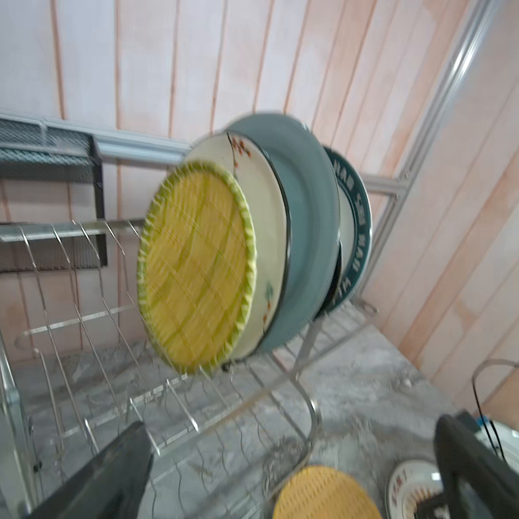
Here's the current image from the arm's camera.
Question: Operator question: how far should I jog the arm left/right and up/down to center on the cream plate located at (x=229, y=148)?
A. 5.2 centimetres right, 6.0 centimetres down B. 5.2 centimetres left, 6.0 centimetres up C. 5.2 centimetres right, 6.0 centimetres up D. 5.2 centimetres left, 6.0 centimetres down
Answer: B.

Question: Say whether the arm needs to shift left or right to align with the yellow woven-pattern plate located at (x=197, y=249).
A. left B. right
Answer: A.

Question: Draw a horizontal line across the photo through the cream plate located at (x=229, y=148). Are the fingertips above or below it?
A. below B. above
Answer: A.

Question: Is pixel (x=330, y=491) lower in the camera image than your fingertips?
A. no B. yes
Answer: B.

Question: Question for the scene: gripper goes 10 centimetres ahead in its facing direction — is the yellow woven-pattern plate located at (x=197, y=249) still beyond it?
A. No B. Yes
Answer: B.

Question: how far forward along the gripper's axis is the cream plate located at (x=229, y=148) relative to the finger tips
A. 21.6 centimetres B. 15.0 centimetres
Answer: A.

